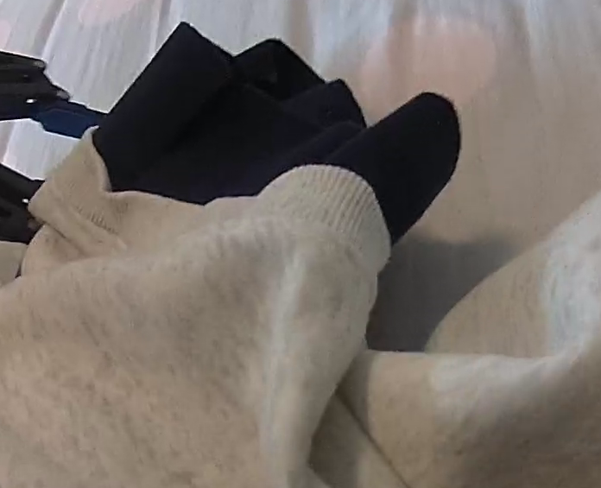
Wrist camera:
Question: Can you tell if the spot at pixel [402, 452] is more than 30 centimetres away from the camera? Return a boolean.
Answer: false

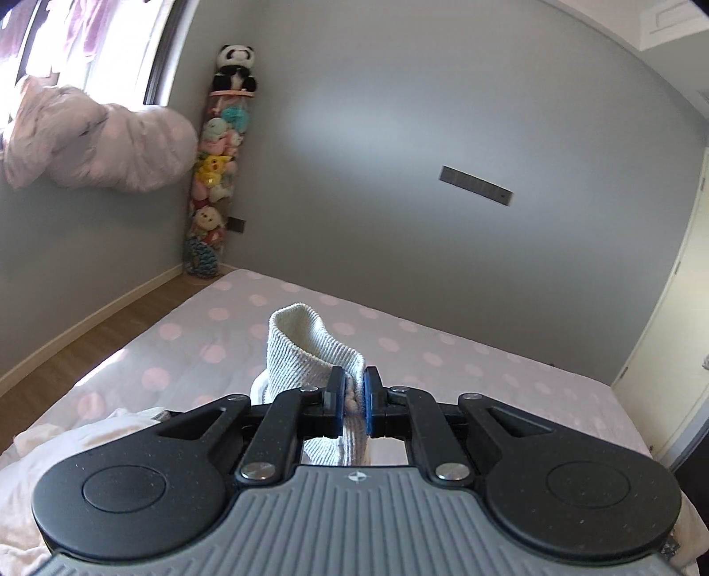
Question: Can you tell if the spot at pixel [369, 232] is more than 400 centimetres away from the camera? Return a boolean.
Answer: false

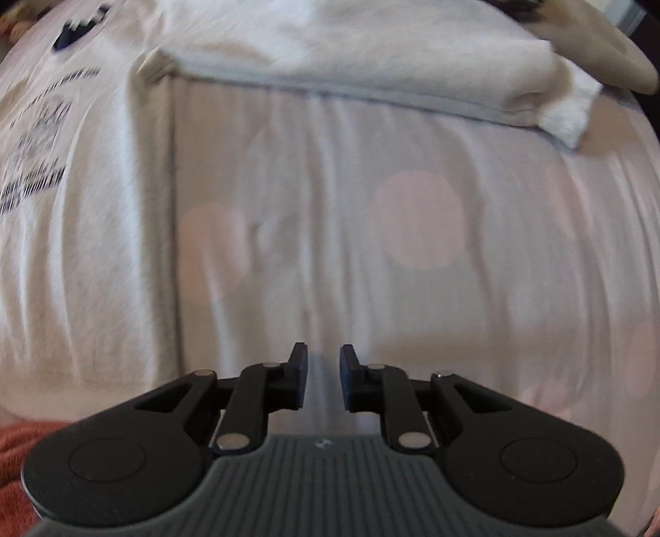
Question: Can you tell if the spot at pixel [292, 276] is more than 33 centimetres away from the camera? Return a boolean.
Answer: false

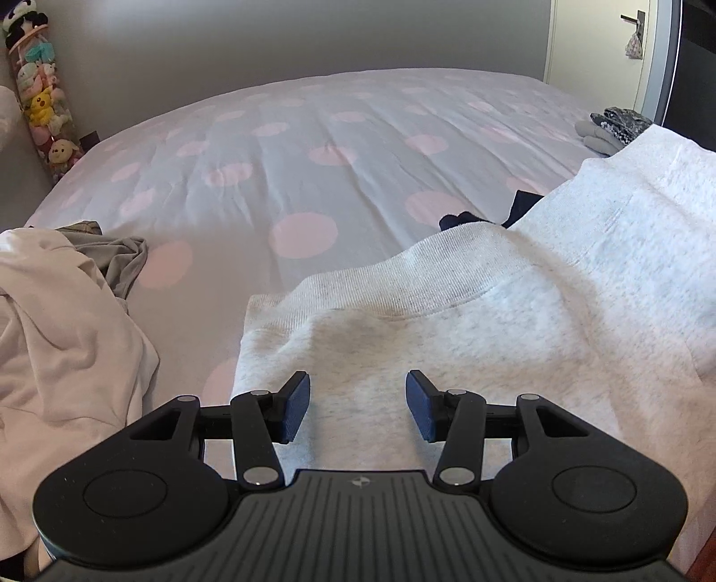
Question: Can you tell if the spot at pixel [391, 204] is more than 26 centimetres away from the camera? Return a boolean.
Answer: true

